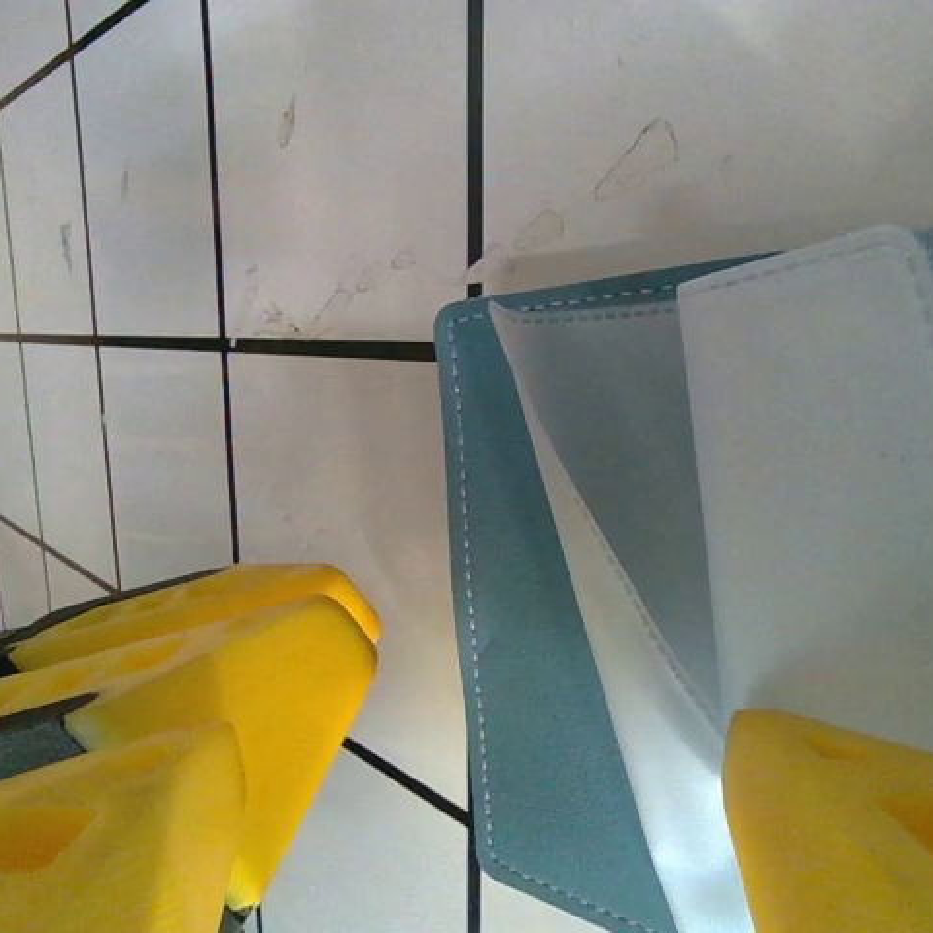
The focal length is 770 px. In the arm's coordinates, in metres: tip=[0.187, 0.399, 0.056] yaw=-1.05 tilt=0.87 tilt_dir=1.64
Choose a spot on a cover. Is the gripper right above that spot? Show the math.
Cover: pixel (512, 681)
Spot straight below the gripper: (631, 685)
Offset right in the image ≈ -0.027 m
Offset up in the image ≈ -0.007 m
Image right, in the arm's axes = (cos(yaw), sin(yaw)) = (cos(-1.05), sin(-1.05)) = (0.498, -0.867)
Image up, in the arm's axes = (-sin(yaw), cos(yaw)) = (0.867, 0.498)
Move = offset right × image right + offset up × image up = -0.027 × (0.498, -0.867) + (-0.007) × (0.867, 0.498) = (-0.020, 0.020) m
New position = tip + move = (0.187, 0.399) + (-0.020, 0.020) = (0.167, 0.419) m
Length of the move = √((-0.020)² + 0.020²) = 0.028 m
Lined up (within 0.02 m)? 0.028 ≥ 0.02, so no
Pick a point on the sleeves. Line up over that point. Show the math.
Sleeves: pixel (852, 527)
Spot straight below the gripper: (631, 685)
Offset right in the image ≈ 0.030 m
Offset up in the image ≈ 0.028 m
Image right, in the arm's axes = (cos(yaw), sin(yaw)) = (cos(-1.05), sin(-1.05)) = (0.498, -0.867)
Image up, in the arm's axes = (-sin(yaw), cos(yaw)) = (0.867, 0.498)
Move = offset right × image right + offset up × image up = 0.030 × (0.498, -0.867) + 0.028 × (0.867, 0.498) = (0.039, -0.012) m
New position = tip + move = (0.187, 0.399) + (0.039, -0.012) = (0.226, 0.387) m
Length of the move = √(0.039² + (-0.012)²) = 0.041 m
Lined up before the move (within 0.02 m)? 0.041 ≥ 0.02, so no
